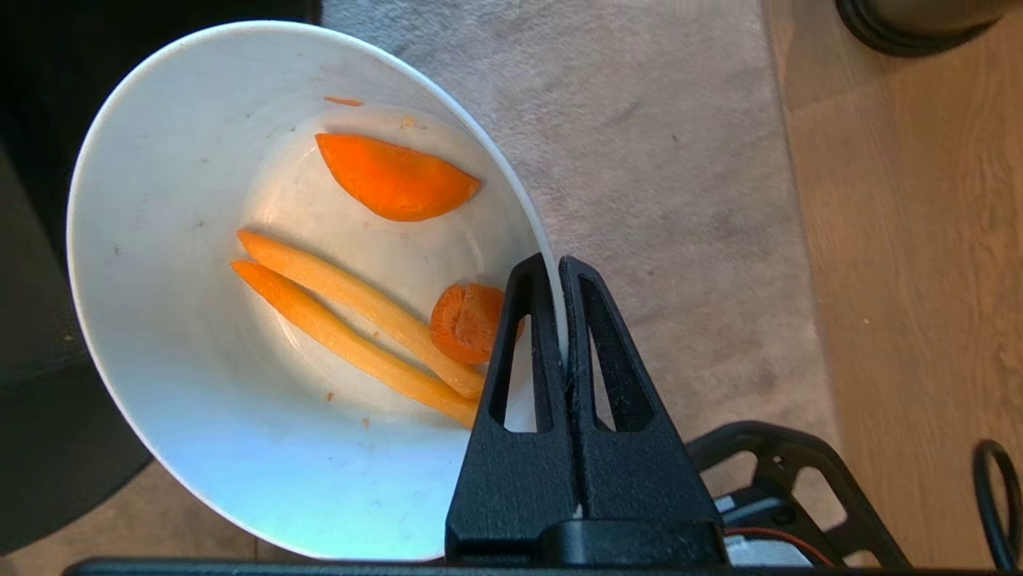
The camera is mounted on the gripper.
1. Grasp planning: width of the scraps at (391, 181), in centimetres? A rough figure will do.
2
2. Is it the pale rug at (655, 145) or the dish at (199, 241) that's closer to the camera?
dish
